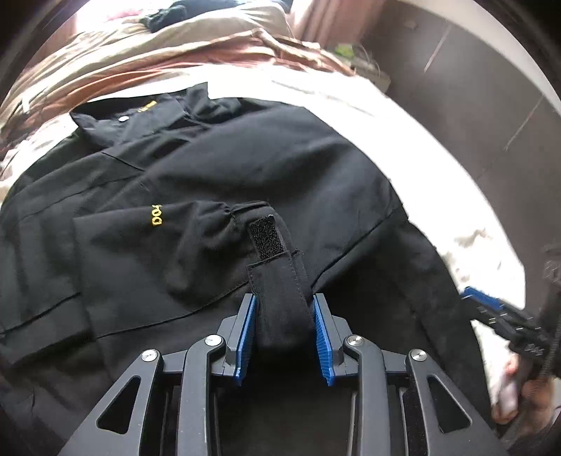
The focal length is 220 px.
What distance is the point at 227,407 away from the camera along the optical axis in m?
0.105

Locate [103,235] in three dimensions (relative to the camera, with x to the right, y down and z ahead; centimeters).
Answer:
(-13.3, -0.7, 12.0)

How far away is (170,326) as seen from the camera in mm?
112

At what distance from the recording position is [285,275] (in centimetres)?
12.7

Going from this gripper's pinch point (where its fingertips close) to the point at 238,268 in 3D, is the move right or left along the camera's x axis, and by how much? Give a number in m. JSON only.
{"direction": "left", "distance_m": 0.027}

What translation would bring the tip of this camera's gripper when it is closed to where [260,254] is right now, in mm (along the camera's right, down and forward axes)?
(-13, -28, 5)

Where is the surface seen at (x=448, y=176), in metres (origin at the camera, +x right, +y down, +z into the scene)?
(0.394, -0.158, 0.375)

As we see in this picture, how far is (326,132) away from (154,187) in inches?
8.67

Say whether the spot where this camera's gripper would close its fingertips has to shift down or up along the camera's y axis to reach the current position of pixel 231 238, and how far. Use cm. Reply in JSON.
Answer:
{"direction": "up", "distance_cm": 3.8}

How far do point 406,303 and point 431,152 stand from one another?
46.1 centimetres

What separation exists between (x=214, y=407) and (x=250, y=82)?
0.500 m

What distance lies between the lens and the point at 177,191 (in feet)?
0.575

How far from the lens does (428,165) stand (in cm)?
36.2

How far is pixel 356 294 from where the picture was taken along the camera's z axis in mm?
166

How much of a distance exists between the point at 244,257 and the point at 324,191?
0.107 m

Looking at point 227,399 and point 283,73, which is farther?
point 283,73

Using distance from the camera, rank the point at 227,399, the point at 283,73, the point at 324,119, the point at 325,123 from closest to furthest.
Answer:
the point at 227,399 → the point at 325,123 → the point at 324,119 → the point at 283,73

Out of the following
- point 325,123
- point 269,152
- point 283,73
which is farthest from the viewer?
point 283,73

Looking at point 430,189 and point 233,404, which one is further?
point 430,189

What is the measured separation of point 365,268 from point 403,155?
30.3 centimetres

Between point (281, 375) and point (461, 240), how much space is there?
34.0 centimetres

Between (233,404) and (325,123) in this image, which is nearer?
(233,404)

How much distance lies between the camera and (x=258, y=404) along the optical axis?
109 millimetres

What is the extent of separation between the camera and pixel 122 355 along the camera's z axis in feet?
0.308

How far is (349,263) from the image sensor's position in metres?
0.164

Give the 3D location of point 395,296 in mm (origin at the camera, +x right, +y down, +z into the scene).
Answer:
(105, 48, 173)

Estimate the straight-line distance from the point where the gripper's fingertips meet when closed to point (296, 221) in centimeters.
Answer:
7.6
